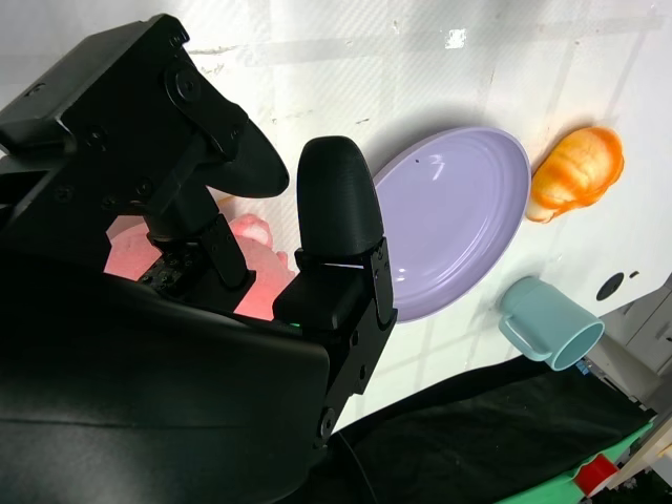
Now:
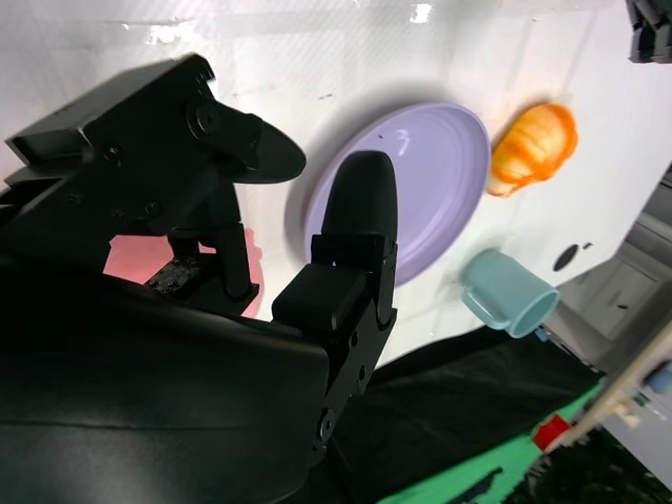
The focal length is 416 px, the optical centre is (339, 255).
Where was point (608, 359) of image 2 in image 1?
[656, 395]
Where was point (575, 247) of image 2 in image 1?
[621, 275]
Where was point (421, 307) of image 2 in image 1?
[456, 334]
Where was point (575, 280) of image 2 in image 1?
[620, 310]
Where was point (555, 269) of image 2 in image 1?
[599, 298]
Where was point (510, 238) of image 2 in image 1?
[551, 266]
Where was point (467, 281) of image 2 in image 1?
[505, 309]
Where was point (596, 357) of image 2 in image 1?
[643, 393]
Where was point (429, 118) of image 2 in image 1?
[468, 142]
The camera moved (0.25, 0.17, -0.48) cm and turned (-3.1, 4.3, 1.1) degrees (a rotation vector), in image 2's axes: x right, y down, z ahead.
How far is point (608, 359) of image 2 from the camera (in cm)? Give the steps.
Match in image 1: (656, 395)
Lens distortion: small
Without the rotation = (656, 395) rotated by (3.1, -4.3, -1.1) degrees = (607, 359)
Parallax in x = 607 - 608 = -1 px, too small to triangulate
Depth ≈ 200.7 cm
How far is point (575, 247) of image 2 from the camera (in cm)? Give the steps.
Match in image 1: (621, 275)
Lens distortion: small
Without the rotation = (621, 275) rotated by (3.1, -4.3, -1.1) degrees = (577, 247)
Parallax in x = 577 - 575 = 2 px, too small to triangulate
Depth ≈ 70.3 cm
